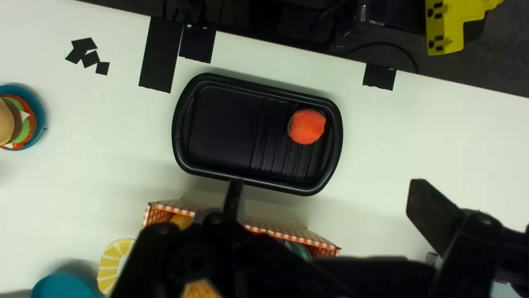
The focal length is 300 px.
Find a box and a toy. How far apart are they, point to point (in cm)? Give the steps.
Box: pixel (297, 239), depth ≈ 39.8 cm
Toy: pixel (307, 127), depth ≈ 43.1 cm
Difference in the image plane ≈ 15.1 cm
Depth difference = 43.1 - 39.8 = 3.3 cm
Total distance = sqrt(difference in the image plane^2 + depth difference^2) = sqrt(15.1^2 + 3.3^2) = 15.5 cm
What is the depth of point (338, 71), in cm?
47.5
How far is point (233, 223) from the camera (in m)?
0.115
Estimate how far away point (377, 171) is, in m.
0.498
